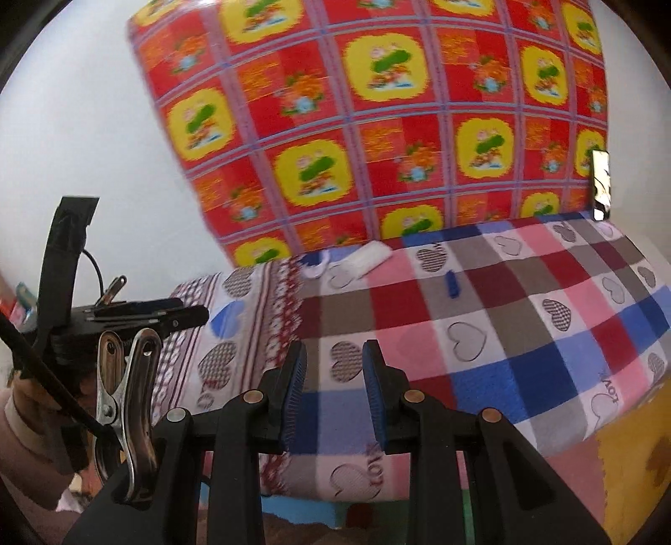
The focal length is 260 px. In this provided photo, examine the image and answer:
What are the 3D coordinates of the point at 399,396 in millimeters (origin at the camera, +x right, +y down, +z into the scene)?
(21, 38, 79)

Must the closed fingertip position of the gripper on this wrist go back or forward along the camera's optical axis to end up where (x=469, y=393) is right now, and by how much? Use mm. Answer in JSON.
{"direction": "forward", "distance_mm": 99}

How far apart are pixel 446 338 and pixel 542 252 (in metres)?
0.25

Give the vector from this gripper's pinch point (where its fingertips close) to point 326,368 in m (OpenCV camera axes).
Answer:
(-0.013, 0.068, 0.172)

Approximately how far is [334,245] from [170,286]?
1.425 feet

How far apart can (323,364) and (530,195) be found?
482 mm

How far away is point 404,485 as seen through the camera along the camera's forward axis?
0.18 metres

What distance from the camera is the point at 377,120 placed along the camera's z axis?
1.050 feet

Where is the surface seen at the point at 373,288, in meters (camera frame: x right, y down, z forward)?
(0.054, 0.009, 0.380)

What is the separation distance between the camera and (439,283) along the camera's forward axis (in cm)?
35.2

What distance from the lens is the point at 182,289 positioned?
51.9 centimetres

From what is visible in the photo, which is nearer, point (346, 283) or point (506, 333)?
point (506, 333)

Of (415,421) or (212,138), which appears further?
(212,138)

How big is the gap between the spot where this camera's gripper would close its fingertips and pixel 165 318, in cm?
15.2

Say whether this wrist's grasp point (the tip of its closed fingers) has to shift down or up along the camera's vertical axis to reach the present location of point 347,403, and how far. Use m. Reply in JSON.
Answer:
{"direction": "down", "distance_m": 0.097}

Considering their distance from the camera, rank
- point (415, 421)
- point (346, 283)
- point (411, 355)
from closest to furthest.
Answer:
point (415, 421)
point (411, 355)
point (346, 283)

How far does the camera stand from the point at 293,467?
21.4 cm

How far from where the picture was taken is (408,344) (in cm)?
29.7

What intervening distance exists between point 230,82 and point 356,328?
398 mm

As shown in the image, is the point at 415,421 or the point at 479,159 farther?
the point at 479,159

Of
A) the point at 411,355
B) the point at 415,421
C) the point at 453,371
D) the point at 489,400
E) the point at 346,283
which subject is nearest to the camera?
the point at 415,421

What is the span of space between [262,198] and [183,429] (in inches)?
15.76

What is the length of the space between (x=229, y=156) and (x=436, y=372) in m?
0.42

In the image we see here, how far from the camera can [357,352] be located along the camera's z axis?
1.006 feet

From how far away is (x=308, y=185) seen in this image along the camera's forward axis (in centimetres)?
39.4

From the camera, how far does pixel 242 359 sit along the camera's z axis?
34.2 cm

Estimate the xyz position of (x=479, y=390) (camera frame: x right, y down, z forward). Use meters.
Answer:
(0.152, 0.116, 0.227)
